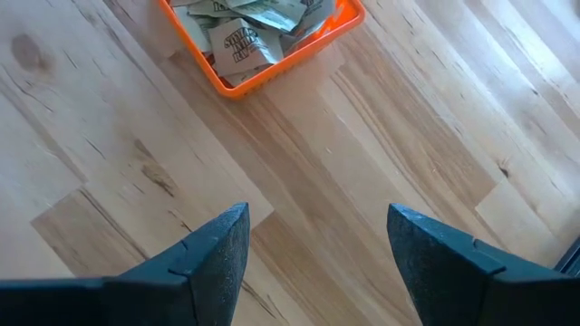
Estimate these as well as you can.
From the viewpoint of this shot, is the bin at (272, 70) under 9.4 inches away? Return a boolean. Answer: true
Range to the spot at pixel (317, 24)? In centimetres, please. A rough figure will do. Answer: 20
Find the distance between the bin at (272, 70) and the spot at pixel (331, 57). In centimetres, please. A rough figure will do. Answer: 9
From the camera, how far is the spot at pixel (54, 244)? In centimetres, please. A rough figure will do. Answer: 20
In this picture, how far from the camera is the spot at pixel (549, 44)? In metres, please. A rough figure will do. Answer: 0.29
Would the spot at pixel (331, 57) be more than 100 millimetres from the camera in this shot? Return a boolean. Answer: true
